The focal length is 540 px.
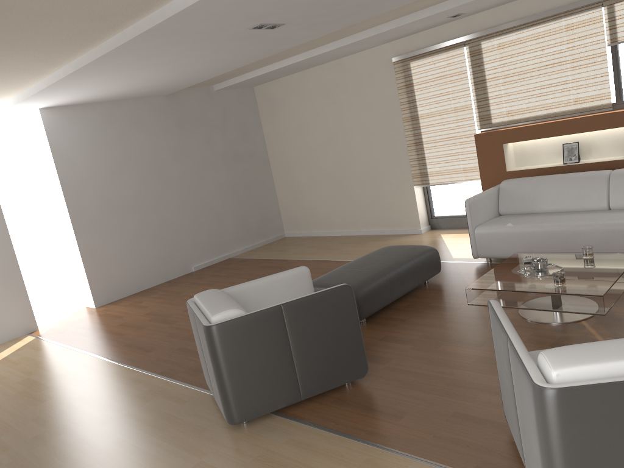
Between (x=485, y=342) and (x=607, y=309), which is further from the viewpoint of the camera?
(x=485, y=342)

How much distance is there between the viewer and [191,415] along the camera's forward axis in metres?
3.43

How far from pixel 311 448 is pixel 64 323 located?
460 cm

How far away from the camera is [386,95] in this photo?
7089 mm

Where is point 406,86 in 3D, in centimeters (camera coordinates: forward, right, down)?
(683, 119, -187)

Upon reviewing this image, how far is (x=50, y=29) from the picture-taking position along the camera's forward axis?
11.9ft

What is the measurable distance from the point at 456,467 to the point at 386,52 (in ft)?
18.5

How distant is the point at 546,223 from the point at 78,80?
4571 mm

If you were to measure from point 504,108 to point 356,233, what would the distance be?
284 centimetres

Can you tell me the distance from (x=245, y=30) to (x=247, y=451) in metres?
3.27

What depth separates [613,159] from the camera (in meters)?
5.45

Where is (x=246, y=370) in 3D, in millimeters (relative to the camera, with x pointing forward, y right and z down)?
(3062, -371, 772)

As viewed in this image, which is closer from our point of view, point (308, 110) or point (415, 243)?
point (415, 243)

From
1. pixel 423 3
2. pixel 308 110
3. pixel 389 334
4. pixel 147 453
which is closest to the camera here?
pixel 147 453

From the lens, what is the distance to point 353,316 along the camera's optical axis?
129 inches

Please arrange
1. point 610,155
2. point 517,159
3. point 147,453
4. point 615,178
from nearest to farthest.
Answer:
point 147,453 → point 615,178 → point 610,155 → point 517,159

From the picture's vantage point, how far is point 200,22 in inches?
154

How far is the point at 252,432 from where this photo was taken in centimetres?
307

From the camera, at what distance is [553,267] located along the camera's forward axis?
3886 millimetres

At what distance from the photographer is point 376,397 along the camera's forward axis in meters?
3.18

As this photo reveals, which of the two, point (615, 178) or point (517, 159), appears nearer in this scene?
point (615, 178)

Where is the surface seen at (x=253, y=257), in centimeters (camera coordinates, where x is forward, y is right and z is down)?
(798, -87, 35)

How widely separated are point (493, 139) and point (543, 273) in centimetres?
274
